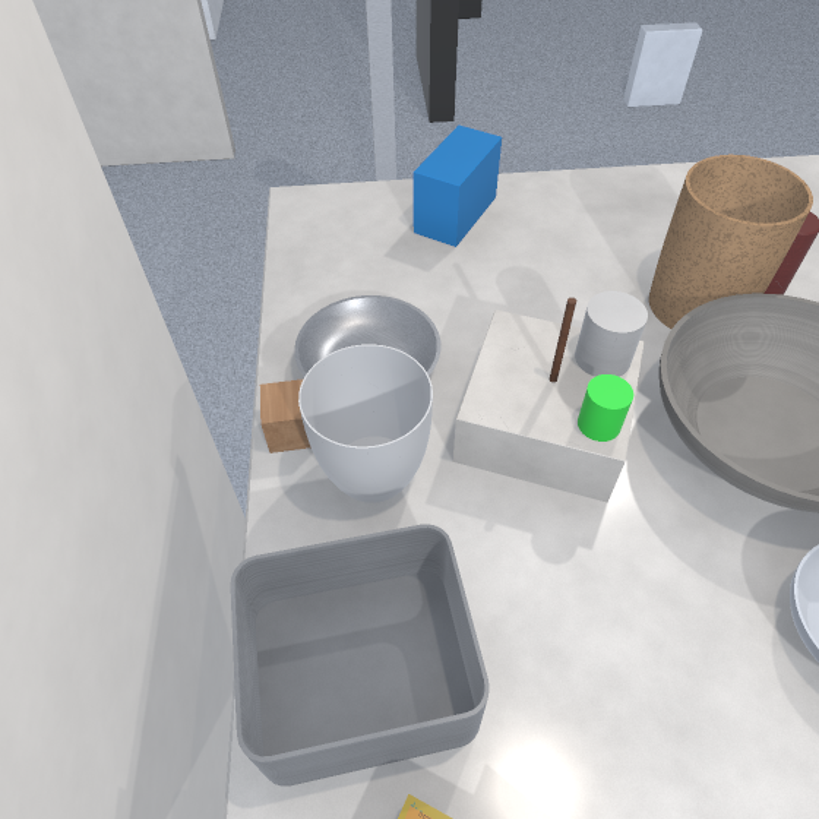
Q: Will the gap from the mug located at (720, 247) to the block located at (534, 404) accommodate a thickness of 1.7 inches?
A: yes
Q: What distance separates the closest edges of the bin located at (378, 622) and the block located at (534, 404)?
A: 3.2 inches
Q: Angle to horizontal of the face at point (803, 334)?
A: 58 degrees
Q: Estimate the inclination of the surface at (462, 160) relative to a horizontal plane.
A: 0 degrees
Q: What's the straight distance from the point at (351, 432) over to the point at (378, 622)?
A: 5.2 inches
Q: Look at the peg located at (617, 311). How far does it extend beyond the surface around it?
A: 1.7 inches
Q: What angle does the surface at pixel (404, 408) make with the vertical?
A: 11 degrees
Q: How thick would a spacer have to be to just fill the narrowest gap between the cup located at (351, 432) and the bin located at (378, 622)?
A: 1.5 inches
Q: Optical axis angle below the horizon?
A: 52 degrees
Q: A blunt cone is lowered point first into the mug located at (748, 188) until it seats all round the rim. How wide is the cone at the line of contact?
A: 3.1 inches
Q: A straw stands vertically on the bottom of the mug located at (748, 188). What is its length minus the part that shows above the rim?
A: 4.1 inches
